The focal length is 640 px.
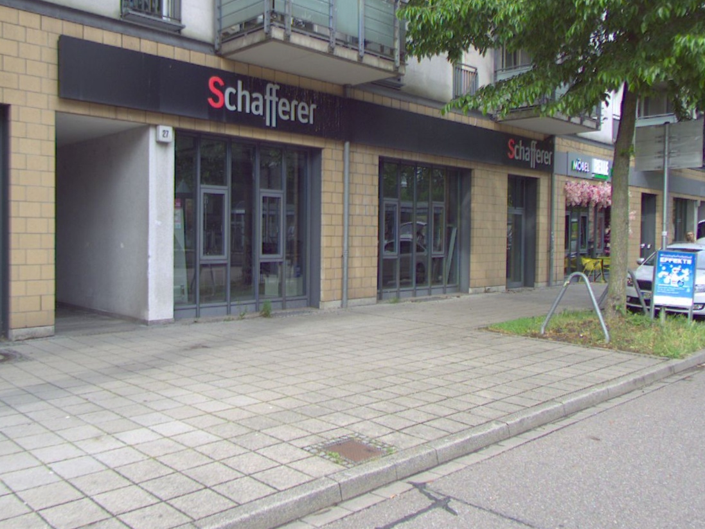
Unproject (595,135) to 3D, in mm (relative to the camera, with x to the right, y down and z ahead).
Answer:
(7545, -3942, 21453)

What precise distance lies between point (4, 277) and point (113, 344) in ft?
6.06

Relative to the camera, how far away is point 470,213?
53.4 ft

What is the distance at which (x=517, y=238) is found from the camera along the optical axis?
2003 centimetres

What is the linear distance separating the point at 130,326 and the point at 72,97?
329cm

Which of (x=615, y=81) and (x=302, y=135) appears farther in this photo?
(x=302, y=135)

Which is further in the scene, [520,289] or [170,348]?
[520,289]

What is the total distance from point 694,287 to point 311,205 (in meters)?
7.60

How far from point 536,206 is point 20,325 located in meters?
14.6

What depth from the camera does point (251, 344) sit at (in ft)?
26.7

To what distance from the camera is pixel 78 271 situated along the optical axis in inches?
434

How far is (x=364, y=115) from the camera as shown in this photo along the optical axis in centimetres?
1260

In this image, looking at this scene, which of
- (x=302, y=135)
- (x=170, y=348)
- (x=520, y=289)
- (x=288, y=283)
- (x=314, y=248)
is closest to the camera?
(x=170, y=348)

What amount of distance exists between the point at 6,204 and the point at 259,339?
3807mm

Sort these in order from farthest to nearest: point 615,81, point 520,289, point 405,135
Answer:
point 520,289 → point 405,135 → point 615,81

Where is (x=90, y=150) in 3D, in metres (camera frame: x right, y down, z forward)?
(-4.56, -1.92, 10.58)

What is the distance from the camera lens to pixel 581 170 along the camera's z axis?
2032 centimetres

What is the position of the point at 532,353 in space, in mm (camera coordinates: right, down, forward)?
(2206, 1063, 8439)

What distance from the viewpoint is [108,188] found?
10.2 m

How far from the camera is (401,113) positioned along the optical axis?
13494 mm

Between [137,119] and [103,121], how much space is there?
57cm

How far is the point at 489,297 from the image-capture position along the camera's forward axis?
15169 mm
